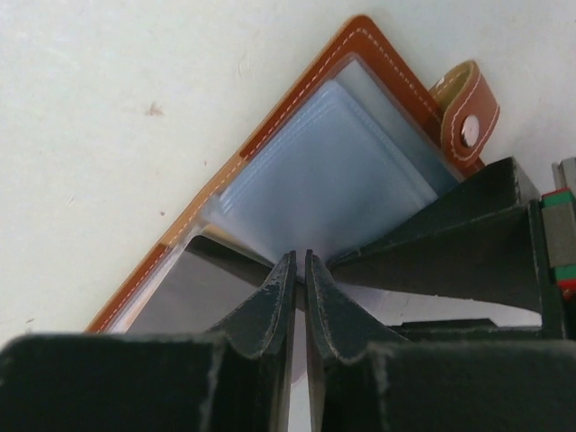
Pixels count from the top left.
| farther object (the spot at pixel (461, 99) | the spot at pixel (223, 259)) | The spot at pixel (223, 259) |
| which farther the spot at pixel (495, 115) or the spot at pixel (354, 366) | The spot at pixel (495, 115) |
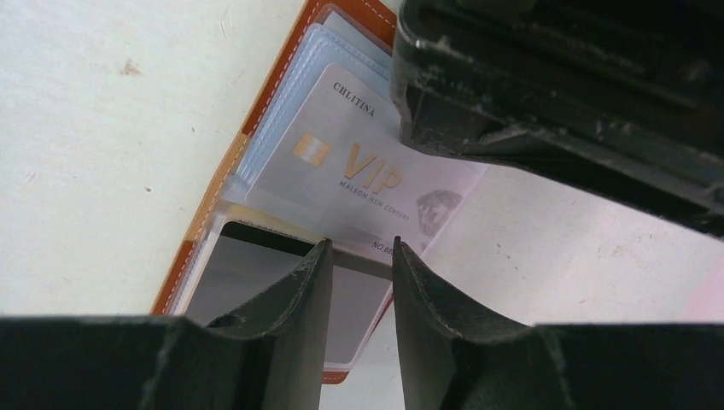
| farther object (the spot at pixel (191, 88) | the spot at pixel (429, 232)) | The spot at pixel (429, 232) |
| which farther the spot at pixel (696, 65) or the spot at pixel (547, 251) | The spot at pixel (547, 251) |
